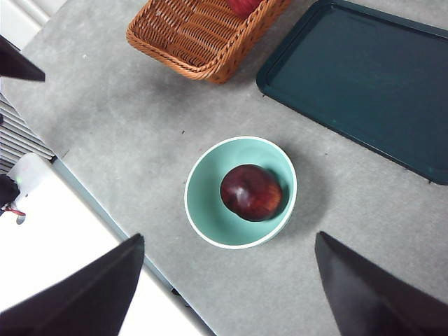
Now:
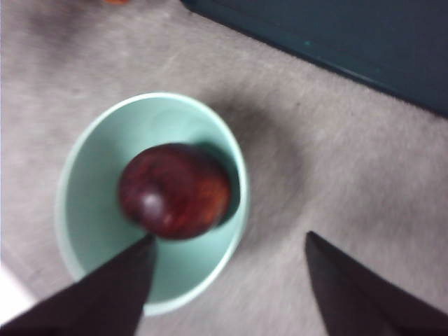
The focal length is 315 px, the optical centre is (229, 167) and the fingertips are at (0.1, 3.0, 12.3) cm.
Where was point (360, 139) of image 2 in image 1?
[361, 177]
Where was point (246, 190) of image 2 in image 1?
[293, 195]
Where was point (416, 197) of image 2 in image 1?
[392, 211]
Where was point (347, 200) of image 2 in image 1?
[351, 210]
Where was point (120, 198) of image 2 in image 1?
[222, 190]
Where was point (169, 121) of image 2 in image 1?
[249, 154]
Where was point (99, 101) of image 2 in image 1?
[197, 140]
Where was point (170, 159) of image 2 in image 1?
[252, 171]
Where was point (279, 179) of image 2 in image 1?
[311, 195]
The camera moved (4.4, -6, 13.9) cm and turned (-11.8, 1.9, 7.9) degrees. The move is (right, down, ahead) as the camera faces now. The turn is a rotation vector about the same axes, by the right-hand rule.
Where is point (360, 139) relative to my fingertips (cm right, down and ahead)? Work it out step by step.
In image 1: (361, 177)
Lens distortion: small
Without the rotation = (361, 177) rotated by (11.8, -1.9, -7.9) degrees = (347, 94)
Disparity in y = 94 - 139 = -45 px
Pixels from centre = 94 - 167 = -73 px
Depth = (focal length * move down - pixels from centre * move ahead) / disparity = (315 * (-6) - (-73) * 13.9) / (-45) = (-1890 - (-1014.7)) / (-45) = -875.3 / (-45) = 19.5 cm
Right of the camera = (x - centre x) * depth / focal length = (360 - 229) * 19.5 / 315 = 8.1 cm
Down from the camera = (y - centre y) * depth / focal length = (139 - 167) * 19.5 / 315 = -1.7 cm
Offset = (right, down, depth) - fingertips = (8.1, -1.7, 19.5) - (0.1, 3.0, 12.3) = (8.0, -4.7, 7.2) cm
Between the fingers? no
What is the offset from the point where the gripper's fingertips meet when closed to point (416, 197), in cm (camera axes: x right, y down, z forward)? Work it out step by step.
In image 1: (392, 211)
Lens distortion: small
Without the rotation = (392, 211) rotated by (11.8, -1.9, -7.9) degrees = (379, 124)
Disparity in y = 124 - 197 = -73 px
Pixels from centre = 124 - 167 = -43 px
Depth = (focal length * move down - pixels from centre * move ahead) / disparity = (315 * (-6) - (-43) * 13.9) / (-73) = (-1890 - (-597.7)) / (-73) = -1292.3 / (-73) = 17.7 cm
Right of the camera = (x - centre x) * depth / focal length = (416 - 229) * 17.7 / 315 = 10.5 cm
Down from the camera = (y - centre y) * depth / focal length = (197 - 167) * 17.7 / 315 = 1.7 cm
Offset = (right, down, depth) - fingertips = (10.5, 1.7, 17.7) - (0.1, 3.0, 12.3) = (10.4, -1.3, 5.4) cm
Between the fingers? no
